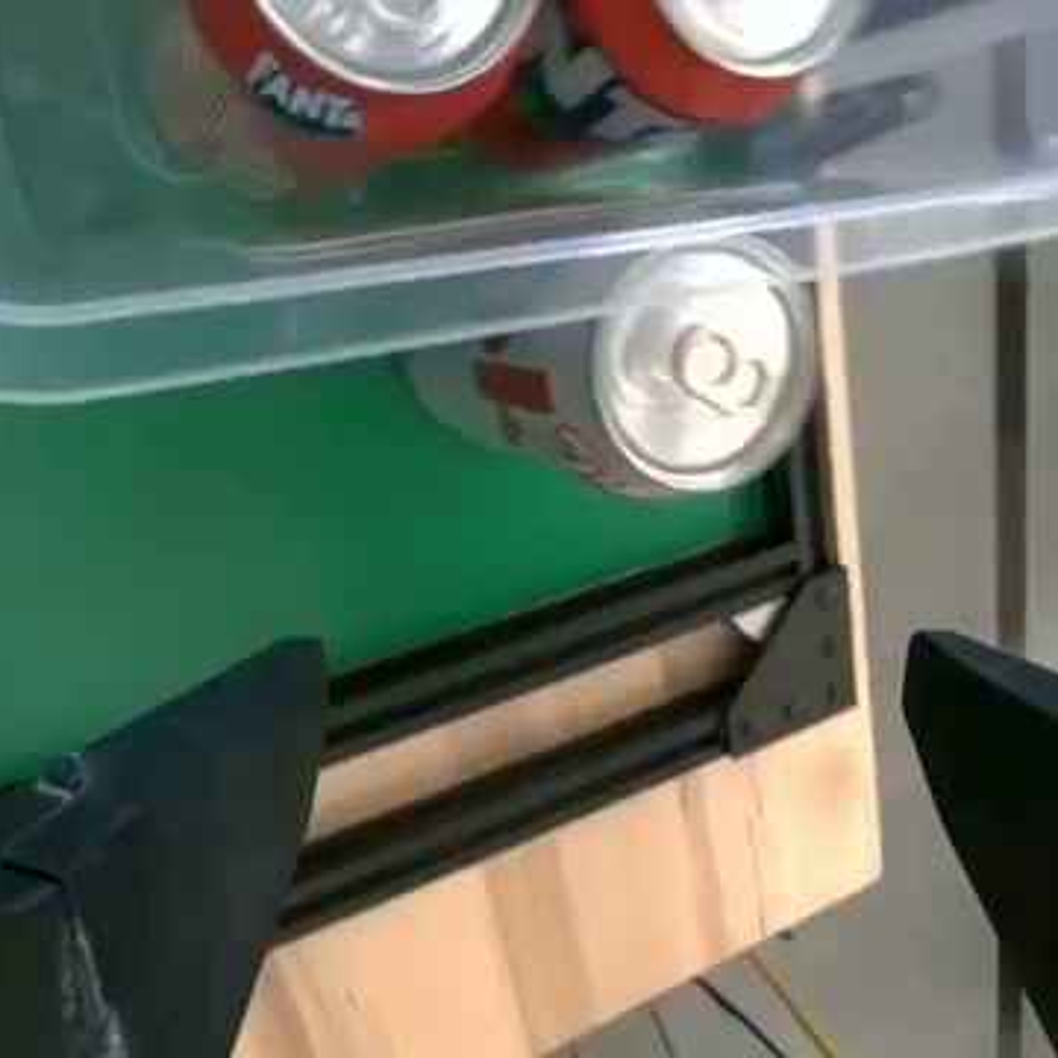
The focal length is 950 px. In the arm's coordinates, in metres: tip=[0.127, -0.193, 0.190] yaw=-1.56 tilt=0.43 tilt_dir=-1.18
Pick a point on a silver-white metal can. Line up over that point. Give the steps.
Silver-white metal can: at (680, 374)
Going straight down, the gripper lands at: (326, 466)
Error right in the picture ≈ 0.050 m
Error up in the picture ≈ 0.031 m
Picture right, in the arm's axes = (cos(yaw), sin(yaw)) = (cos(-1.56), sin(-1.56)) = (0.011, -1.000)
Picture up, in the arm's axes = (-sin(yaw), cos(yaw)) = (1.000, 0.011)
Move = error right * picture right + error up * picture up = 0.050 * (0.011, -1.000) + 0.031 * (1.000, 0.011) = (0.032, -0.050) m
Target = tip + move = (0.127, -0.193) + (0.032, -0.050) = (0.159, -0.243) m
Distance to move = sqrt(0.032^2 + (-0.050)^2) = 0.059 m
Lined up to begin with (within 0.02 m)? 0.059 >= 0.02, so no
